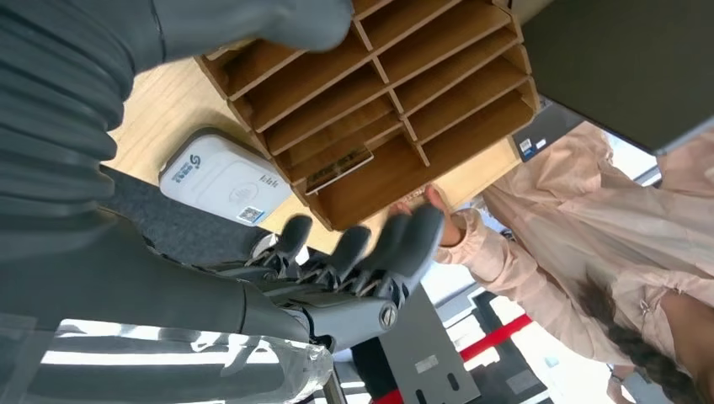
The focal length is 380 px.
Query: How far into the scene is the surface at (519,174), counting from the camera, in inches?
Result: ~40.0 in
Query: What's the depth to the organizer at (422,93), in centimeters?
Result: ~33.8 cm
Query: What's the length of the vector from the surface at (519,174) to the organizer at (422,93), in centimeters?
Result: ~77.8 cm
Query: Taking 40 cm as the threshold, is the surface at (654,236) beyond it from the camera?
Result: Yes
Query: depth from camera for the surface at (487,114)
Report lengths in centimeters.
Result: ~37.7 cm
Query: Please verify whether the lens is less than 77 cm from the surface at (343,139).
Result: Yes
